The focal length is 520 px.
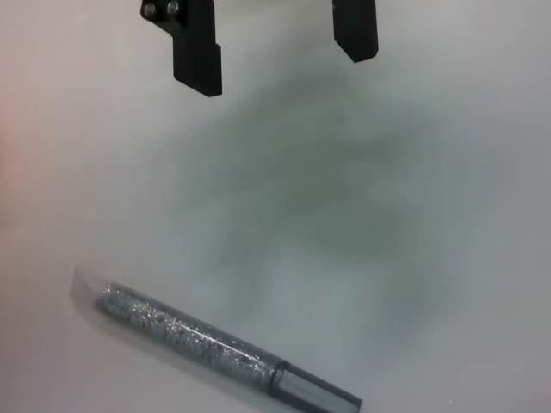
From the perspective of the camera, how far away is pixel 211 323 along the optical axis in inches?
8.64

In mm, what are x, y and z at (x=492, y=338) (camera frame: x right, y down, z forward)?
(85, 50, 202)

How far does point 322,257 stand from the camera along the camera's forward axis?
226 mm

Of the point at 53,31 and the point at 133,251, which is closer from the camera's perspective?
the point at 133,251

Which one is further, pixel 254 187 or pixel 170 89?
pixel 170 89

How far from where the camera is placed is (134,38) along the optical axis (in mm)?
303

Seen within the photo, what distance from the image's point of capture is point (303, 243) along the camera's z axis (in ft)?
0.755

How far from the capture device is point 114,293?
0.727 feet

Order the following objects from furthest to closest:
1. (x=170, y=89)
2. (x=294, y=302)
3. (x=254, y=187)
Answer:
(x=170, y=89)
(x=254, y=187)
(x=294, y=302)

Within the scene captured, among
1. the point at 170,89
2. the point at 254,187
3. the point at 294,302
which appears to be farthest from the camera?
the point at 170,89

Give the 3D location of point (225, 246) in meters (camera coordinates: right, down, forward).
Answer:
(-0.020, 0.017, 0.235)

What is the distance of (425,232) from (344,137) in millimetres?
61

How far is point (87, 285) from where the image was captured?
235 mm

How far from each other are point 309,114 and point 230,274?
3.60 inches

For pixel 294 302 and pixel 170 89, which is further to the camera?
pixel 170 89

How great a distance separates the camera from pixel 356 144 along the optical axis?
0.250 metres

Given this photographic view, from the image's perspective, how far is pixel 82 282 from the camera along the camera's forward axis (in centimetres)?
23.7

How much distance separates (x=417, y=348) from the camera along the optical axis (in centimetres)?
20.4

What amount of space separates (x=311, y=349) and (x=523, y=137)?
136mm

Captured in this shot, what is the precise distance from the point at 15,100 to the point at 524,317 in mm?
276

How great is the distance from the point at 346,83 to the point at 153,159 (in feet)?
0.344

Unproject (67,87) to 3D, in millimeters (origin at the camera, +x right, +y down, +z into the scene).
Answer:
(-112, -67, 293)

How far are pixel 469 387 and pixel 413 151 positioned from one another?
10.4 centimetres
